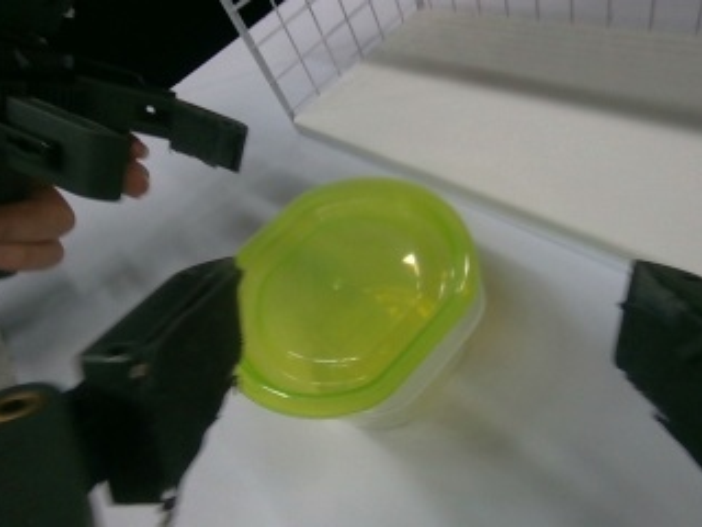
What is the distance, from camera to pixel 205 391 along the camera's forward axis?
0.260ft

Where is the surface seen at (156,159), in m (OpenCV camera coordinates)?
(-0.169, -0.091, 0.427)

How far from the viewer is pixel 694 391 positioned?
0.235 feet

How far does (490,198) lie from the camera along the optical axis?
24.3cm

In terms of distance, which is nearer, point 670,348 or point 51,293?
point 670,348

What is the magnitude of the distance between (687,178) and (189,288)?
8.66 inches

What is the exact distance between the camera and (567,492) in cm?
16.3

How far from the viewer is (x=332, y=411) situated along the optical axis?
0.15 m

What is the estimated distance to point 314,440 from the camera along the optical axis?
21.2 centimetres

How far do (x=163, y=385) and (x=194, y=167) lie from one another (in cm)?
35.5

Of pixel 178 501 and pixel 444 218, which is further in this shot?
pixel 178 501

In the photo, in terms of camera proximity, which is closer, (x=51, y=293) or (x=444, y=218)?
(x=444, y=218)

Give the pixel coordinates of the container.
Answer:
(356,297)

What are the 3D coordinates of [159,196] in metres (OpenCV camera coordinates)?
(-0.151, -0.053, 0.386)

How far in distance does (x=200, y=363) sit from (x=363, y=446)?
0.466ft

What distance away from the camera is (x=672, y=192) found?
20.3 cm

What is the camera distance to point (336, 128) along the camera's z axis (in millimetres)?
332

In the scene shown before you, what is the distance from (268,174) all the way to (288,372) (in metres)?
0.21
